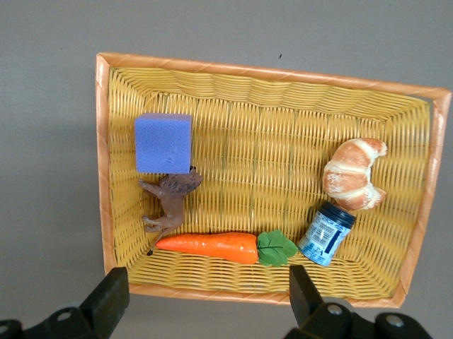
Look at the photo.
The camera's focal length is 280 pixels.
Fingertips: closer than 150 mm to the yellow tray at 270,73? no
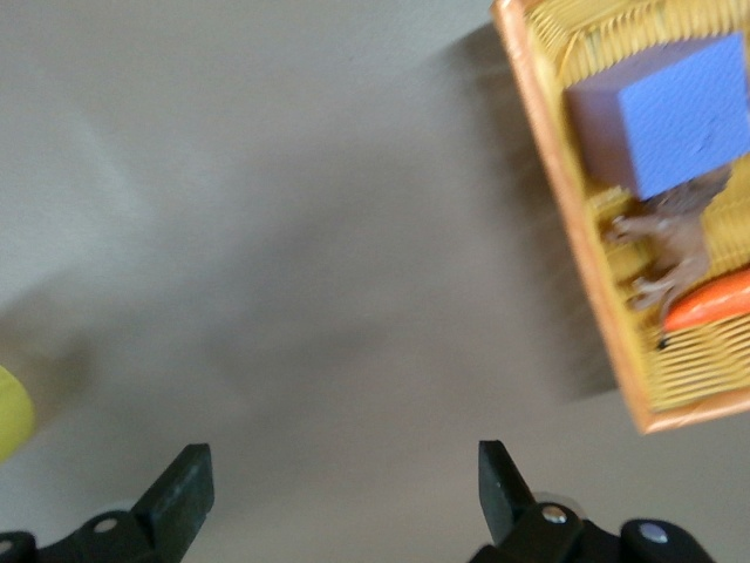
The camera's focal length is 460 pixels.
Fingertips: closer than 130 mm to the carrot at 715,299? no
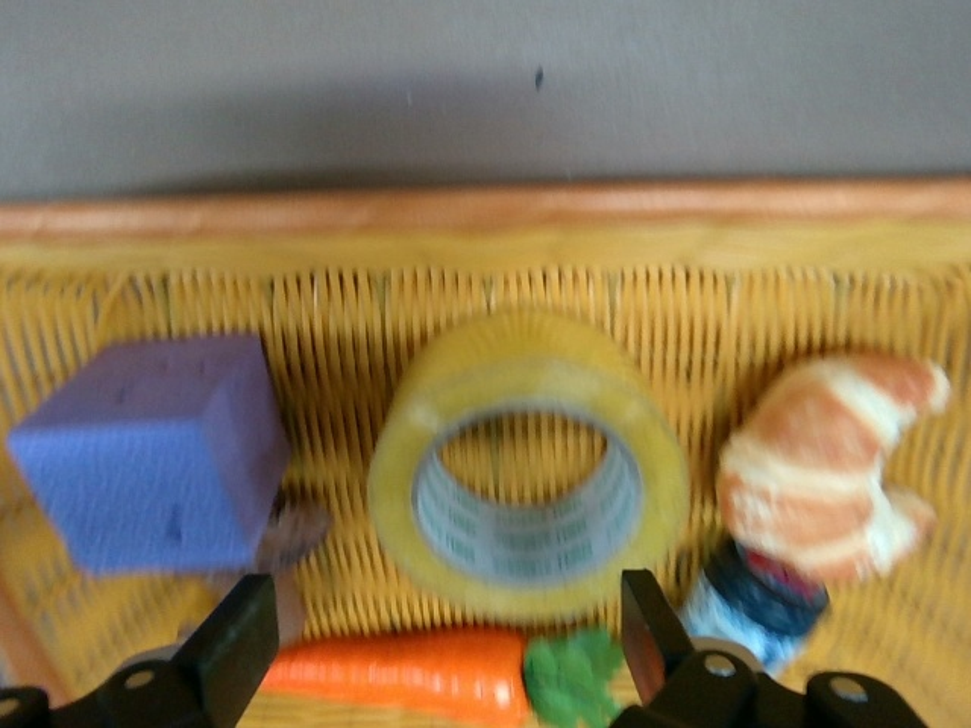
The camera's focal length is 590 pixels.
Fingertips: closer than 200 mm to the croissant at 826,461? yes
